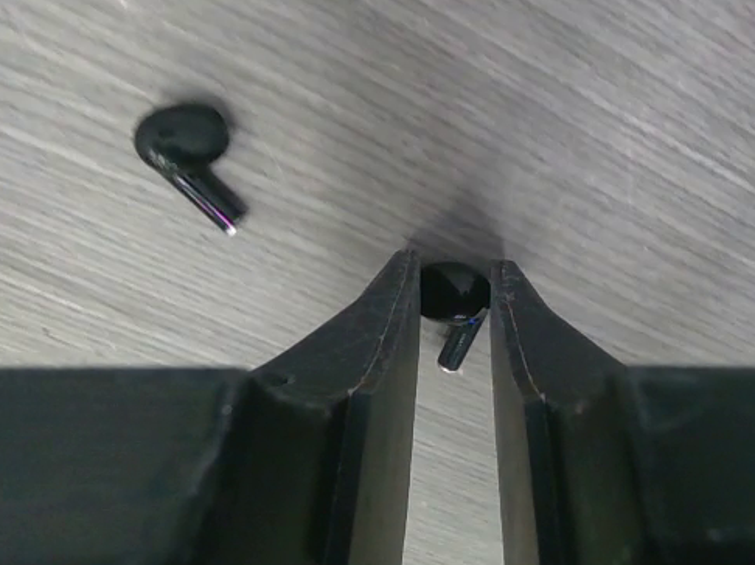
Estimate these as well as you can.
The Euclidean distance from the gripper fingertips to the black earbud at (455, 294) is 0.5 cm.
